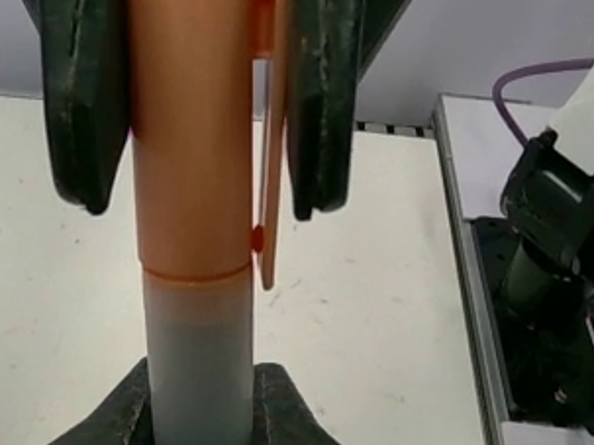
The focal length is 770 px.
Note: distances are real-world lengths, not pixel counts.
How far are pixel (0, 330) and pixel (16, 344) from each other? 1.8cm
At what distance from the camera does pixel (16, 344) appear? 50.8cm
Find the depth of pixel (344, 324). 56.0cm
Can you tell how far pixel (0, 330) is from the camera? 51.5cm
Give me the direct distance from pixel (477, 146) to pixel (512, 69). 9.5cm
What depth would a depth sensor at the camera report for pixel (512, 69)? 77.8cm
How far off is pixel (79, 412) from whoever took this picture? 47.3cm
